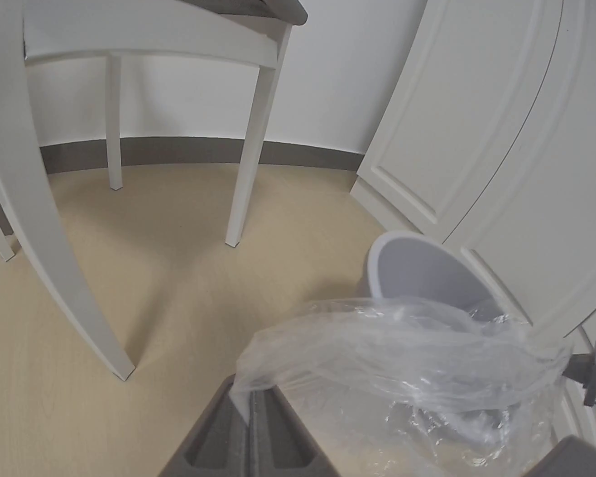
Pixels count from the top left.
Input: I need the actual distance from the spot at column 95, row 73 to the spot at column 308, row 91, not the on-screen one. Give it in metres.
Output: 0.673 m
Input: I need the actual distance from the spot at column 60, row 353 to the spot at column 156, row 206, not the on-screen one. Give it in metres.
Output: 0.397 m
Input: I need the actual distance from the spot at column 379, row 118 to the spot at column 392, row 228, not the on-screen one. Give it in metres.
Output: 0.564 m
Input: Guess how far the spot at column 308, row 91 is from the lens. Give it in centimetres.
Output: 77.3 cm
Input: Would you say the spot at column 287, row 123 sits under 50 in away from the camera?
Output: yes
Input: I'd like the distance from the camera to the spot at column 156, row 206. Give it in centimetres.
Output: 50.8 cm
